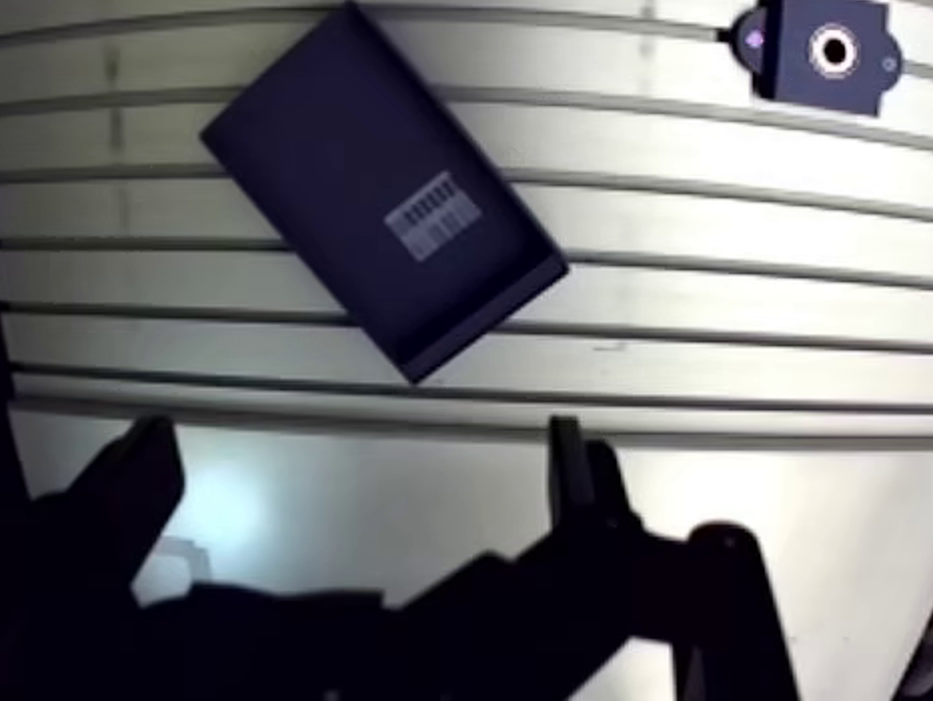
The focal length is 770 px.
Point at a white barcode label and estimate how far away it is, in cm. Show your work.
Position in the image: (431, 219)
Endpoints: (403, 241), (461, 193)
Apparent span = √((461 - 403)² + (241 - 193)²) = 75 px
Real span ≈ 4.8 cm
Depth = focal length × real span / apparent span = 770 × 4.8 / 75 = 49.3 cm
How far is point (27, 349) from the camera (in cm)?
51.5
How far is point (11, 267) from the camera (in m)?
0.49
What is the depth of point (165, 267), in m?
0.49
